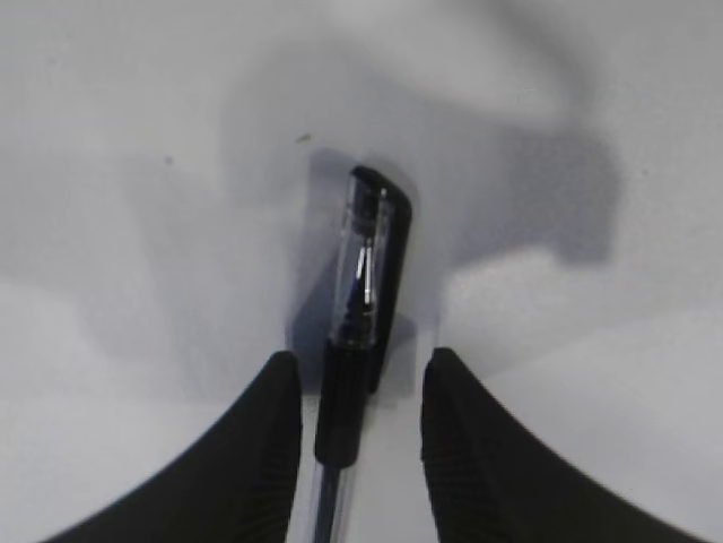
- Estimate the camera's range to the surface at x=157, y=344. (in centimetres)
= 12.4
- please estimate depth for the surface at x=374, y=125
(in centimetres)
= 10.5
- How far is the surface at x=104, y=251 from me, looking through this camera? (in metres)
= 0.115
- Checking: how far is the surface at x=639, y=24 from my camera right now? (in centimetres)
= 9.9
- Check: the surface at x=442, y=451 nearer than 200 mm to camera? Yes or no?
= Yes
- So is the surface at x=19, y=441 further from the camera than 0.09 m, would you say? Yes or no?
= Yes
